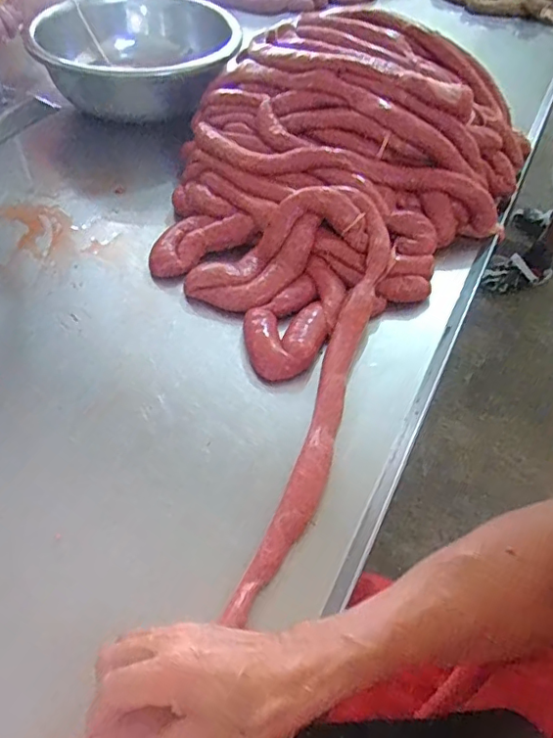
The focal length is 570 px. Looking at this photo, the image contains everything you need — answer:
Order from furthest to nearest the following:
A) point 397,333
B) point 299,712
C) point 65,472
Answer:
point 397,333
point 65,472
point 299,712

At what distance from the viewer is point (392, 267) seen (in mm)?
685

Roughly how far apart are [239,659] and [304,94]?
2.244ft

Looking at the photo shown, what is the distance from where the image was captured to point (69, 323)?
25.50 inches

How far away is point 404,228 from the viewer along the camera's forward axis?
27.95 inches

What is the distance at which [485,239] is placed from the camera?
788mm

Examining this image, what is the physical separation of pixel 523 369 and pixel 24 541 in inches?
60.51

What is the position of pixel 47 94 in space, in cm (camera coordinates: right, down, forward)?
(-38.8, -46.5, 95.4)

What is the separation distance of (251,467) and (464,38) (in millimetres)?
1434

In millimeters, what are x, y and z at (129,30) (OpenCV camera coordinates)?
(-253, -583, 972)

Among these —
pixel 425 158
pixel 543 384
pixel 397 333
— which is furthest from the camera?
pixel 543 384

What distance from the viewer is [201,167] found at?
76.4cm

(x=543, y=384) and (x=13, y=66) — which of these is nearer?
(x=13, y=66)

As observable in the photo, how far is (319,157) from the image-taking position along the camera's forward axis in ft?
2.413

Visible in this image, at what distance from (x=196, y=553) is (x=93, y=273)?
1.192ft

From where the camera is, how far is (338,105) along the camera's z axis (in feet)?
2.452

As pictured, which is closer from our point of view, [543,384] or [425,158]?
[425,158]

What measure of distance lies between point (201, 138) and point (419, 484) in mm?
987

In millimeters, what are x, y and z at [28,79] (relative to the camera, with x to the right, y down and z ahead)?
(-434, -507, 987)

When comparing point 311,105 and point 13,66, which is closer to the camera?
point 311,105

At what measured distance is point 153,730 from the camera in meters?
0.336

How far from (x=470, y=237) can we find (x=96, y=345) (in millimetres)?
514

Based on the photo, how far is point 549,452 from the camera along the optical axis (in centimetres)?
159.6
